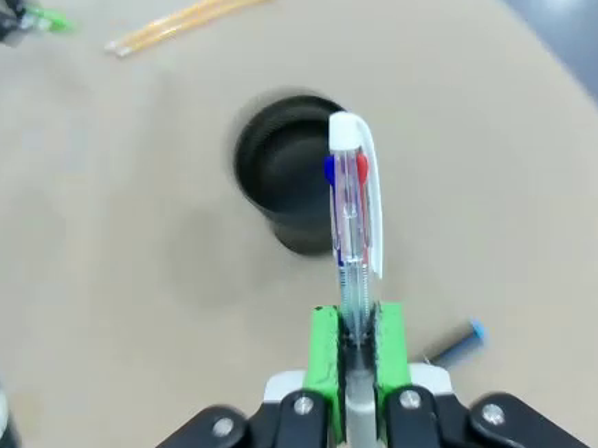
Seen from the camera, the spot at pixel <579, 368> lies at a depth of 31.6 cm.
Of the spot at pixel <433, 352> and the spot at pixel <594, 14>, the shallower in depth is the spot at pixel <433, 352>.
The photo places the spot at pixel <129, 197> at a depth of 41.7 cm.
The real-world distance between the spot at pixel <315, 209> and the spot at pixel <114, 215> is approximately 20.3 cm.
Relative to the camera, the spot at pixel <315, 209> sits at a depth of 30.4 cm.
